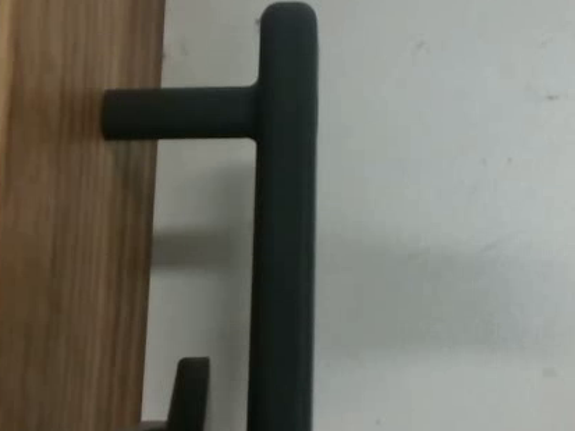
distance the spot at 389,120 and the spot at 98,221
(in cm) 10.5cm or so.
What depth does the camera see the spot at 4,319 at, in cm? Depth: 16.1cm.
I need to know if the spot at 433,104 is closer than 13cm to the camera. No
So how far away from us is the spot at 337,145 in this picture, in cm? About 27.4cm from the camera.
I want to know how far the spot at 389,120 is from the camera. (in cm) The spot at 389,120 sits about 27.4cm away.
